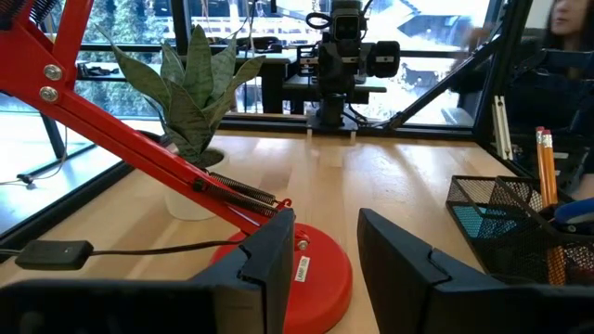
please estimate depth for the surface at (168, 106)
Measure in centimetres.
About 35.4 centimeters.
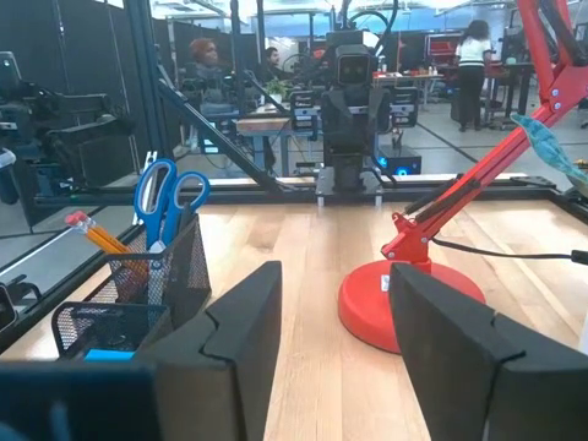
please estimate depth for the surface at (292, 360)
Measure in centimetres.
About 35.4 centimeters.
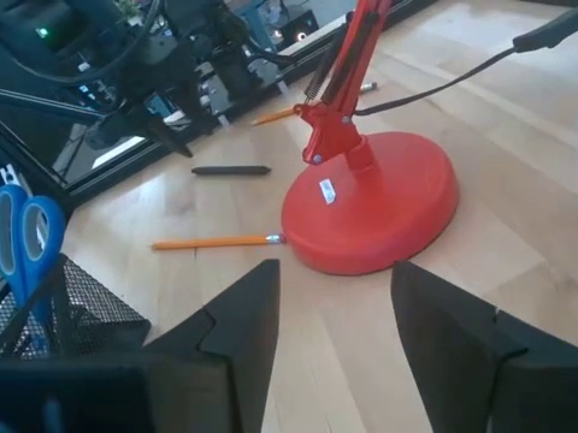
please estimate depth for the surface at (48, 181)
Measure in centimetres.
About 65.3 centimeters.
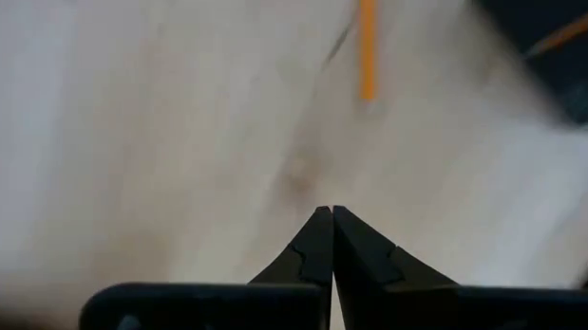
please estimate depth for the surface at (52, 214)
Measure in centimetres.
About 20.6 centimeters.
